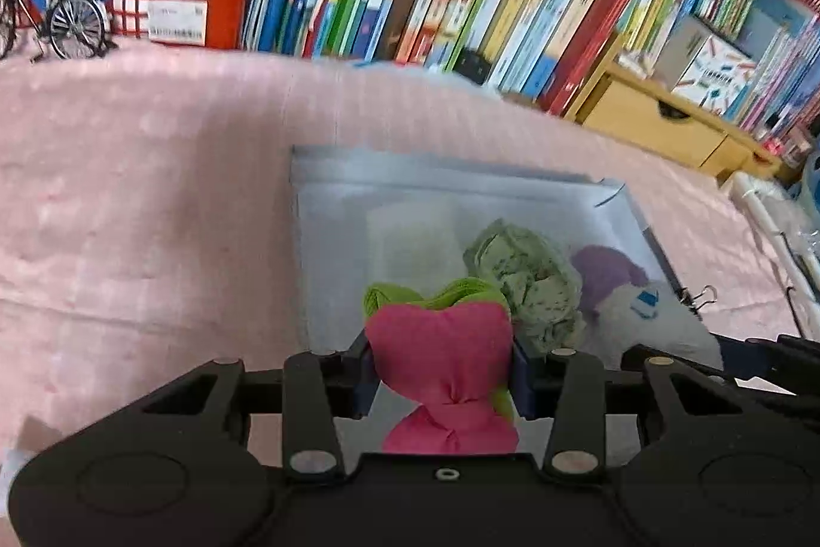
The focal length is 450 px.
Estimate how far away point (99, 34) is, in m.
0.270
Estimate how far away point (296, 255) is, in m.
0.228
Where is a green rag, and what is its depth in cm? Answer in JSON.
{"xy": [524, 275], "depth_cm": 23.8}
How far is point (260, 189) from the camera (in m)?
0.274
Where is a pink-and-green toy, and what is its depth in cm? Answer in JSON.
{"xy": [440, 344], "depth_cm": 12.1}
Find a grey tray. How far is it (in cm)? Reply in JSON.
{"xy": [329, 182], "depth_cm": 29.3}
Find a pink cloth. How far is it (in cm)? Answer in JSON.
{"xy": [120, 182], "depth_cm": 23.1}
